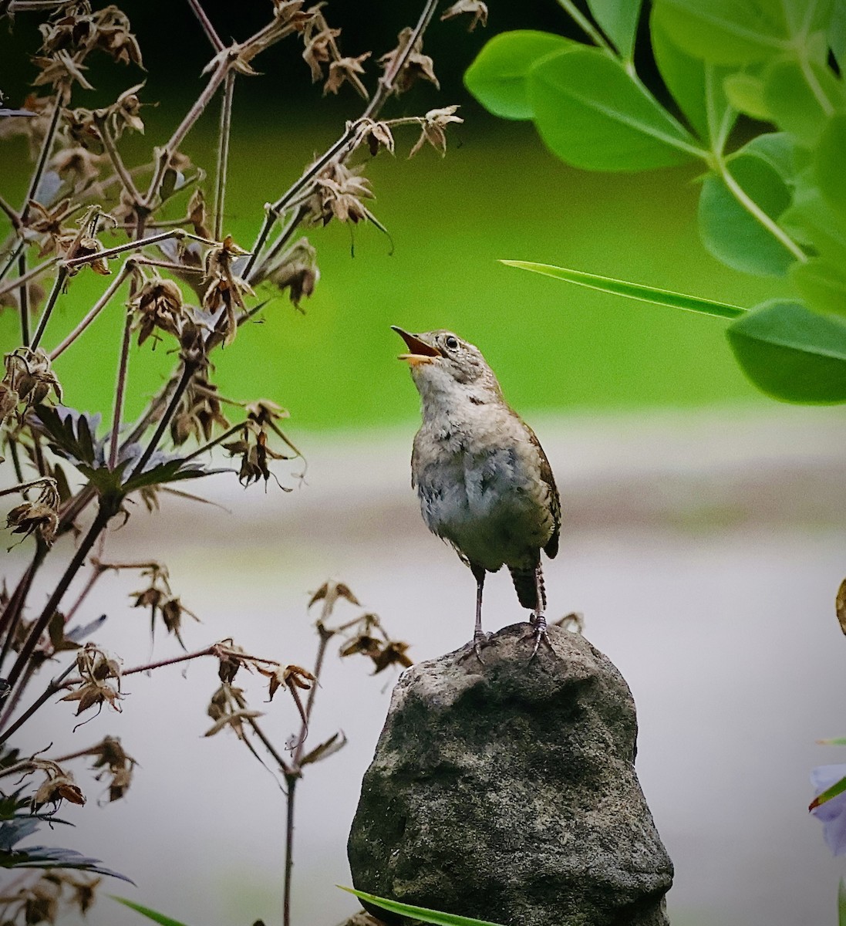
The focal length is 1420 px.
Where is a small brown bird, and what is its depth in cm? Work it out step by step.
Pixel: (481, 473)
Opposite edges: (431, 332), (540, 643)
Size in pixels = √((540 − 431)² + (643 − 332)²) = 330 px
Physical size ≈ 9.9 cm
Distance from the camera = focal length × physical size / size in pixels = 1420 × 9.9 / 330 = 42.6 cm
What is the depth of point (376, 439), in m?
0.477
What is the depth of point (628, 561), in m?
0.469
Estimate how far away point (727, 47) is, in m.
0.249
